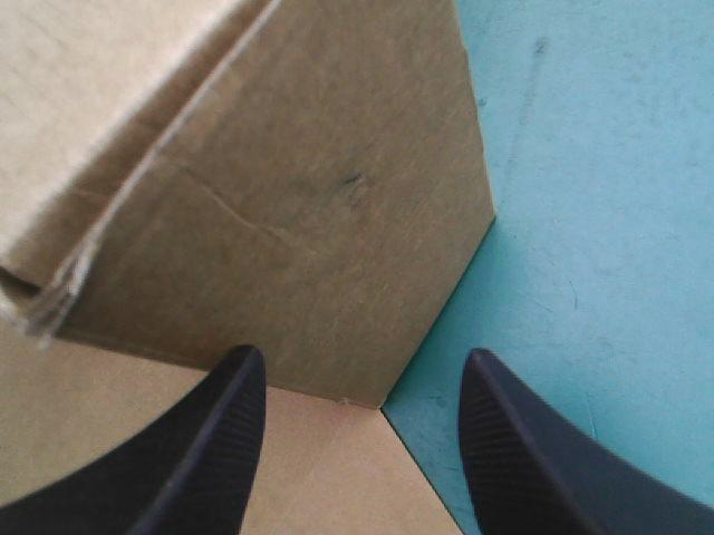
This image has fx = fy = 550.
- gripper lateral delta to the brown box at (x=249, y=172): 2.0 centimeters left
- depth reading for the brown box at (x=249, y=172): 9.5 centimeters
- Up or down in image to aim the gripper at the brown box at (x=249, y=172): Up
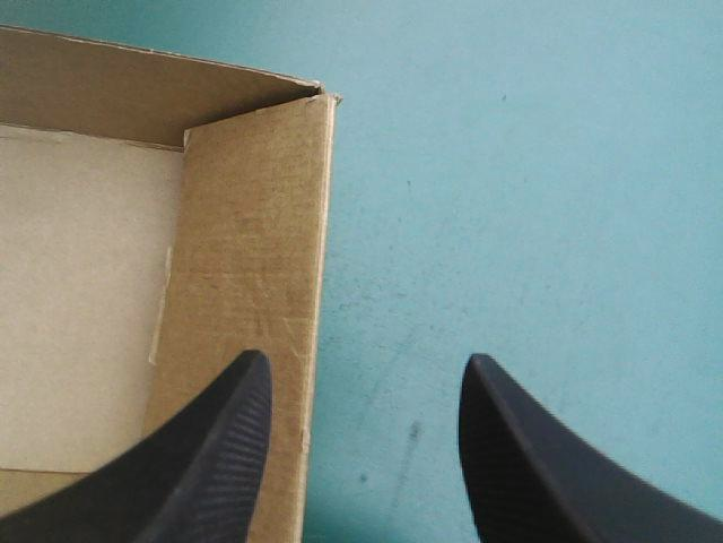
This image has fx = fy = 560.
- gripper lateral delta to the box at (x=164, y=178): 10.8 centimeters left
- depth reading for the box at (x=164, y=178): 30.3 centimeters
